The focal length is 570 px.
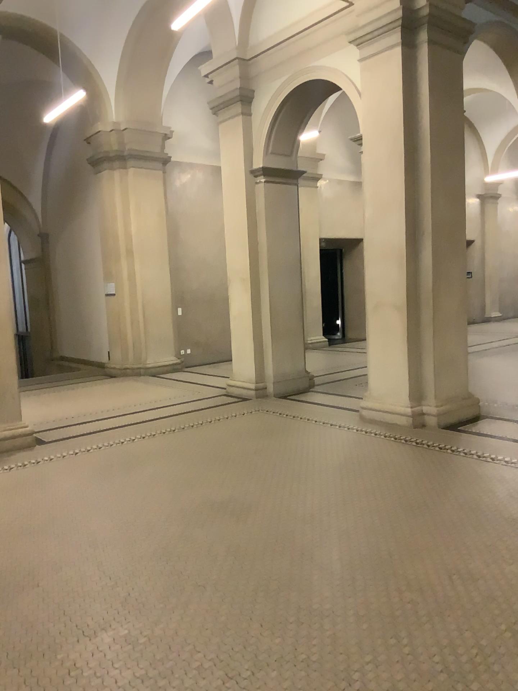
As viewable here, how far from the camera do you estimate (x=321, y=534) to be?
3.55 metres

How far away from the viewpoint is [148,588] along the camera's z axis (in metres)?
3.03

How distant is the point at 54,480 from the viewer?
4.79 m

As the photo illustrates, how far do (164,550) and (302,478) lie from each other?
1.46 metres

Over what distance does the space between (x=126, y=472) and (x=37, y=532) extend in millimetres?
1142

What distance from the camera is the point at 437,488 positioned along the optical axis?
4199 millimetres

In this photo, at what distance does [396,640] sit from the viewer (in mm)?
2492

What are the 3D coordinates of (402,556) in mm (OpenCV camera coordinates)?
(807, 1220, 3207)

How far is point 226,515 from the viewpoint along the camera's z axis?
3.92 meters

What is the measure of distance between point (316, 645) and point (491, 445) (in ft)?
10.2

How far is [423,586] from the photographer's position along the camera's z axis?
9.50 feet

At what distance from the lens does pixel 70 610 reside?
2867 millimetres

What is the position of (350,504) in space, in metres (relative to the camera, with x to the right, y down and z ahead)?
(0.65, 1.16, 3.99)

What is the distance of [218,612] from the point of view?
9.10ft

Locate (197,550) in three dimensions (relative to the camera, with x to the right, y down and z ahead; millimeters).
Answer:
(-364, 1272, 3428)
